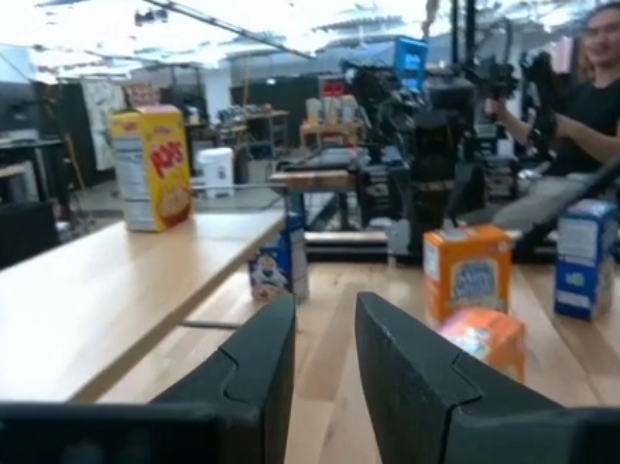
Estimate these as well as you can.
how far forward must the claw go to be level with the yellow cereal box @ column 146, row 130 36.2 centimetres
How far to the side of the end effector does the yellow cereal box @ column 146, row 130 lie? 15.2 centimetres to the left
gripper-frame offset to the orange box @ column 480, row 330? 10.4 centimetres to the right, 9.1 centimetres down, 14.0 centimetres forward
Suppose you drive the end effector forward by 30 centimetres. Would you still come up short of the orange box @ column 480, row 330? no
